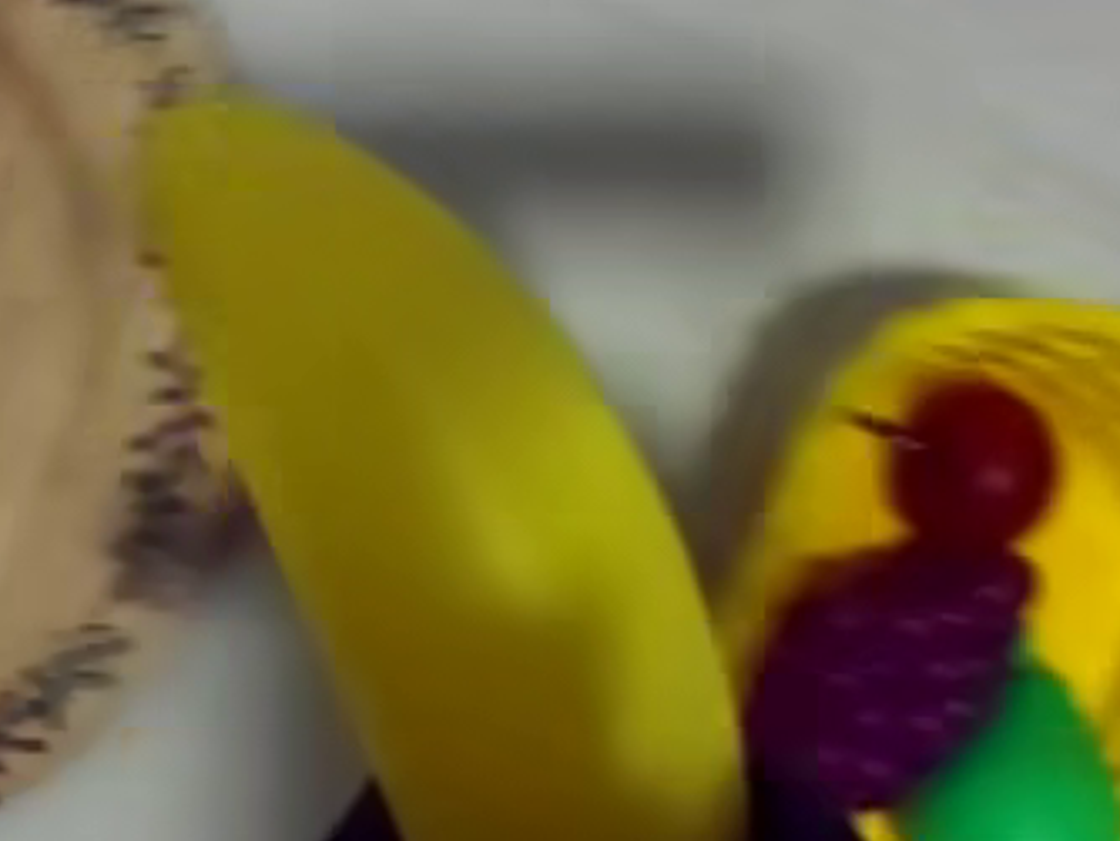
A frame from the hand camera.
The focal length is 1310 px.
(1) Check whether the small red fruit near (974, 454) measures more than 7.9cm from side to side. Write 1 for yes and 0 for no.
Solution: 0
(2) Work out how far the green round fruit near (1007, 825) is from the camera's viewpoint.
Solution: 33.4cm
(3) What's the distance between the small red fruit near (974, 454) and the green round fruit near (1007, 825)?
Solution: 10.1cm
